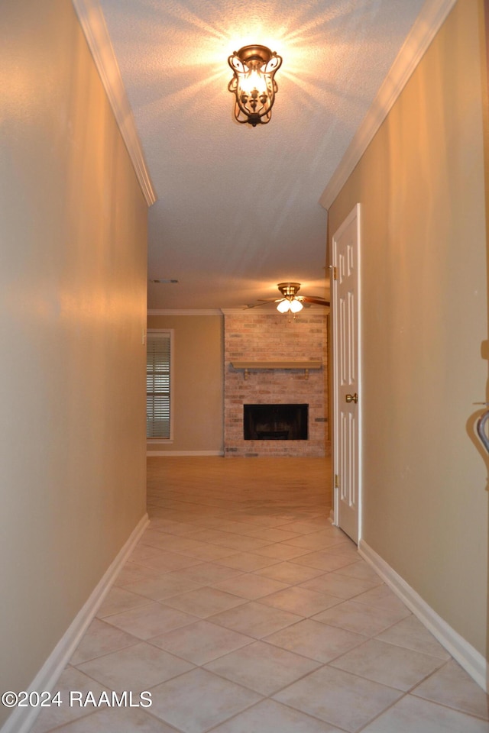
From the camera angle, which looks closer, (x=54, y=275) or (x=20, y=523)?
(x=20, y=523)

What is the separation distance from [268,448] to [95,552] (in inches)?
291

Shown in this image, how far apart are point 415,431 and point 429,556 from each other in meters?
0.53

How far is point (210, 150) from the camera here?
12.6ft

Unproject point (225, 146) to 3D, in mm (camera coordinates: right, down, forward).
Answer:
(-121, -1364, 3752)

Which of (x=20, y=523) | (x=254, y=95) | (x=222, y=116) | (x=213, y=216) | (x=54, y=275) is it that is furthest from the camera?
(x=213, y=216)

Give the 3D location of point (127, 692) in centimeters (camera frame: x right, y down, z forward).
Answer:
(-37, 104, 193)

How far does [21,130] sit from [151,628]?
1.93m

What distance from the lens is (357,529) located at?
12.3 ft

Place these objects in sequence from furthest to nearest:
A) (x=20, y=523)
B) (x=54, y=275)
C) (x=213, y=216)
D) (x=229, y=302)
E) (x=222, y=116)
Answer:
(x=229, y=302) → (x=213, y=216) → (x=222, y=116) → (x=54, y=275) → (x=20, y=523)

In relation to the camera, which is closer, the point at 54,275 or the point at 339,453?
the point at 54,275

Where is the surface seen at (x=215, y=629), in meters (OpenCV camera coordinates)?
(-0.12, 1.08, 2.49)

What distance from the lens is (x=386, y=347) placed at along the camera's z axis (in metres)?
3.19

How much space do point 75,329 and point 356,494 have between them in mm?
2199

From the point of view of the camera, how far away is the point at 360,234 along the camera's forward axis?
12.3 feet

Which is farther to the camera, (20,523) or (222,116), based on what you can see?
(222,116)

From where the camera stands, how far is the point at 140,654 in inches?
87.6

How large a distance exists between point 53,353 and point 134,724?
45.7 inches

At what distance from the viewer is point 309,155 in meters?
3.88

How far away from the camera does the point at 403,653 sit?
223 centimetres

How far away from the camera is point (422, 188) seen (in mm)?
2623

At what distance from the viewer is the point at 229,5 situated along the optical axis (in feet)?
7.88

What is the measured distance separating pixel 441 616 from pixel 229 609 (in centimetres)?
92
